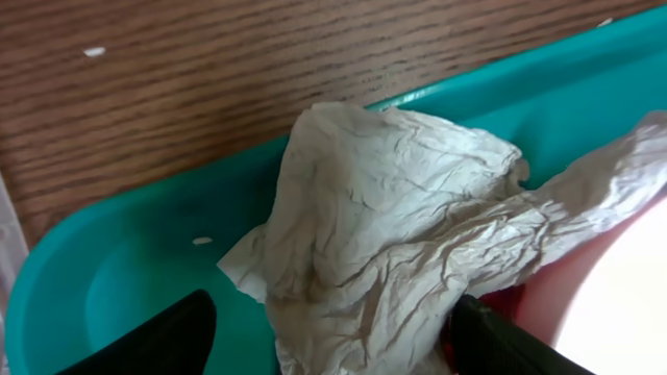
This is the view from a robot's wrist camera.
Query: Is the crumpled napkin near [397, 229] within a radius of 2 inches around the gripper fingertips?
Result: yes
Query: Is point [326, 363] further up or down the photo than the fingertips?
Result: down
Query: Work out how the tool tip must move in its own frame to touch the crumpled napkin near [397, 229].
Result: 0.7 inches to the right, 0.9 inches up and 0.2 inches forward
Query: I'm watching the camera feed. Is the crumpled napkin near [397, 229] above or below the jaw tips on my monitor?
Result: above
